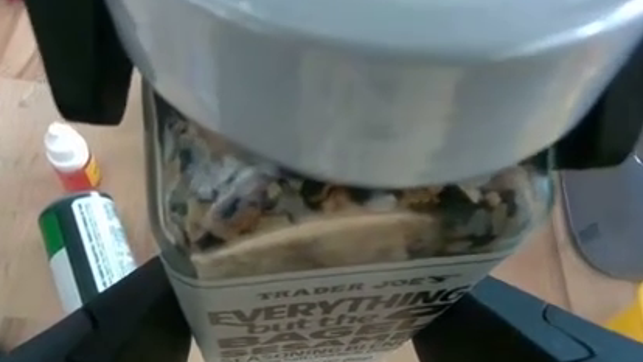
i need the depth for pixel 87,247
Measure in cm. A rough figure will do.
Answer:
About 20 cm
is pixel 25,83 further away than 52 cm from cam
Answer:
No
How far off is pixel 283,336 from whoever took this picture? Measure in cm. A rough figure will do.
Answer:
About 8 cm
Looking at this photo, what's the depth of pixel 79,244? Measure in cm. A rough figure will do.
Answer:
About 20 cm
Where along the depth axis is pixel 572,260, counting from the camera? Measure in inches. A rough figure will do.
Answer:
About 11 in
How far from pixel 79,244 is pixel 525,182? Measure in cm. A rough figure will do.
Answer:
About 19 cm
